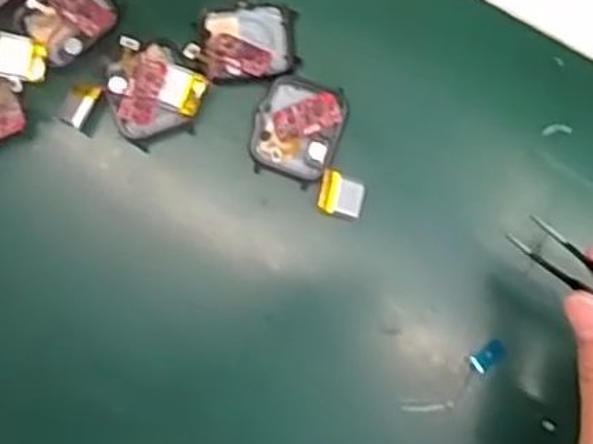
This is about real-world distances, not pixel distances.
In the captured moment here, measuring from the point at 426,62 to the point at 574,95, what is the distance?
0.115m

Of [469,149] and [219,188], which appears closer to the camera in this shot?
[219,188]

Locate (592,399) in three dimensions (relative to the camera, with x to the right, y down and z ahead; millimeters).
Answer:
(102, 61, 298)

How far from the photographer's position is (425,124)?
2.209ft

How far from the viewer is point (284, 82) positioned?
0.377 metres

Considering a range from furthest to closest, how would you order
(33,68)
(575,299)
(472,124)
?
(472,124)
(33,68)
(575,299)

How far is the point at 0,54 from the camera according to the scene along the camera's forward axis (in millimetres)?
369

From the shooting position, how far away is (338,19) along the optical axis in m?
0.649

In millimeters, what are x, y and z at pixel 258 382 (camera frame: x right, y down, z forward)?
(-18, 74, 401)

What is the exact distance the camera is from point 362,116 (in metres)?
0.679

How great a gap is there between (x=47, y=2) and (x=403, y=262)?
1.333 feet

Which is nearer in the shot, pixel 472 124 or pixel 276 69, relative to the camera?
pixel 276 69

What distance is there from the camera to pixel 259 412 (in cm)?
39.8

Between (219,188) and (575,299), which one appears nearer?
(575,299)

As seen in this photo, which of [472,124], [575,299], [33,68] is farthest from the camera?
[472,124]

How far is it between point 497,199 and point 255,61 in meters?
0.351

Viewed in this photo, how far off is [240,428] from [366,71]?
353 mm

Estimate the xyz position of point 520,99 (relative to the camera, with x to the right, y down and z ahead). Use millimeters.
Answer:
(175, -96, 648)

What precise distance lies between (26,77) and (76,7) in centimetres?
4.0

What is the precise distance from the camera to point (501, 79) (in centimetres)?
64.9

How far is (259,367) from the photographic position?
40.2cm

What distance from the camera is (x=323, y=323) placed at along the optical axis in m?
0.405
